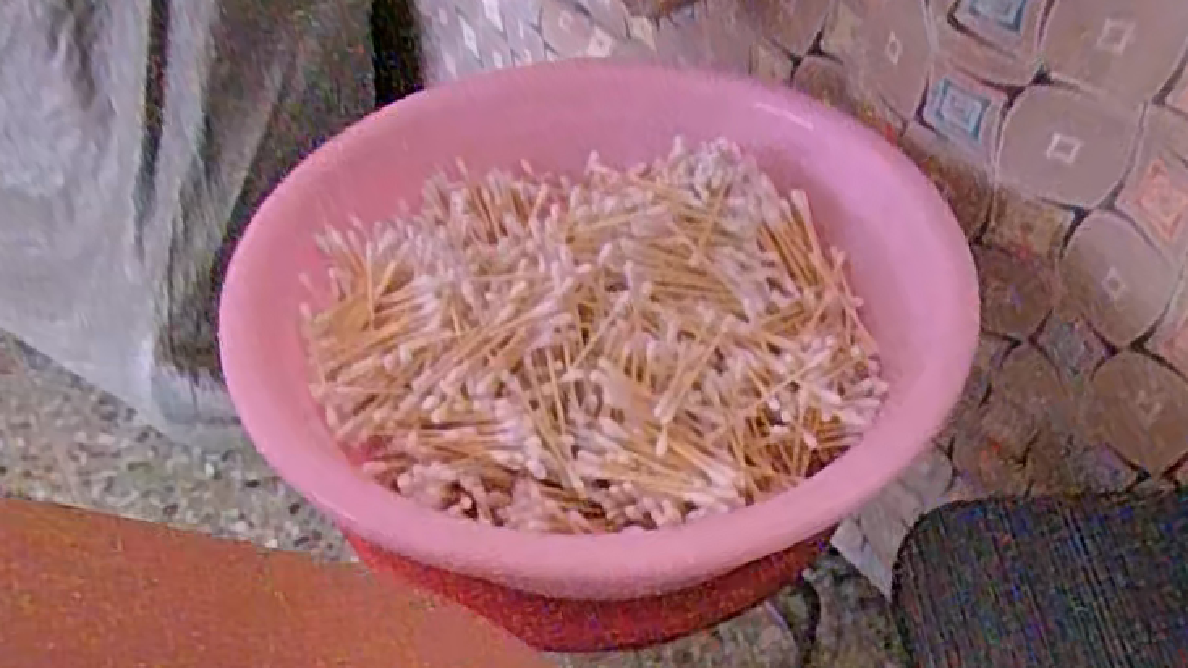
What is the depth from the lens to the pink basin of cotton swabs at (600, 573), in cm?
51.0
